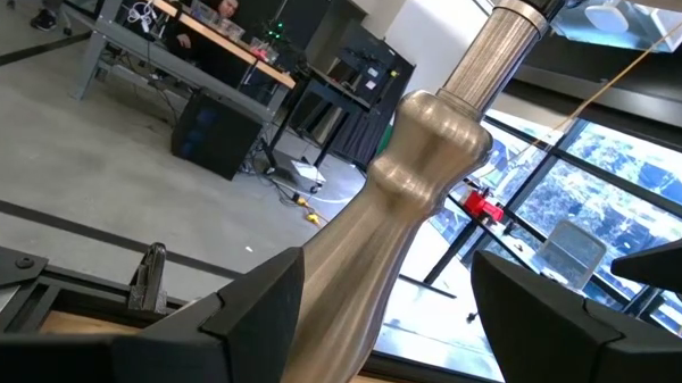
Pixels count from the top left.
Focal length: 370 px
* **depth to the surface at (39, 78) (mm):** 2374
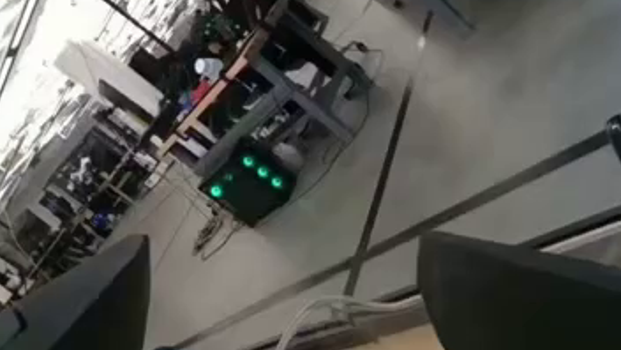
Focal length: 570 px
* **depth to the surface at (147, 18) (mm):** 4017
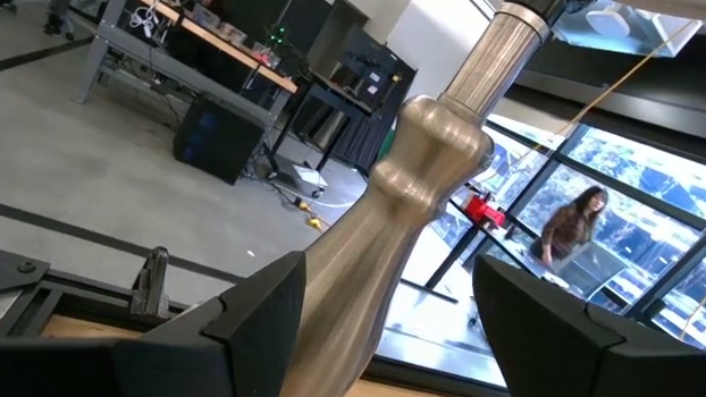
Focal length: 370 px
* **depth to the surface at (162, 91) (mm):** 2660
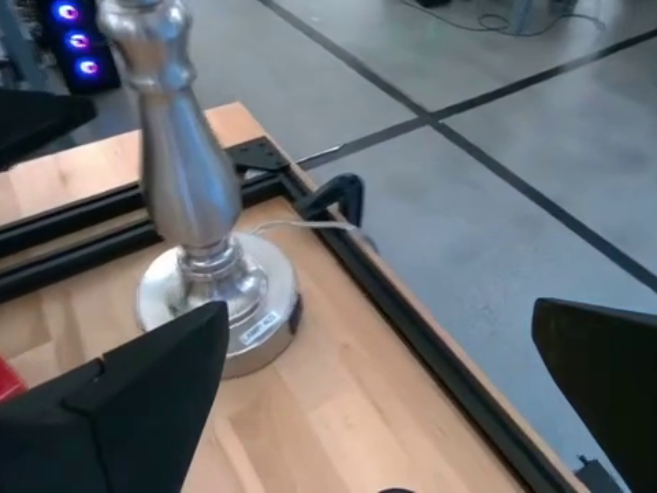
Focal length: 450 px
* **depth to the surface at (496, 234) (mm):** 1628
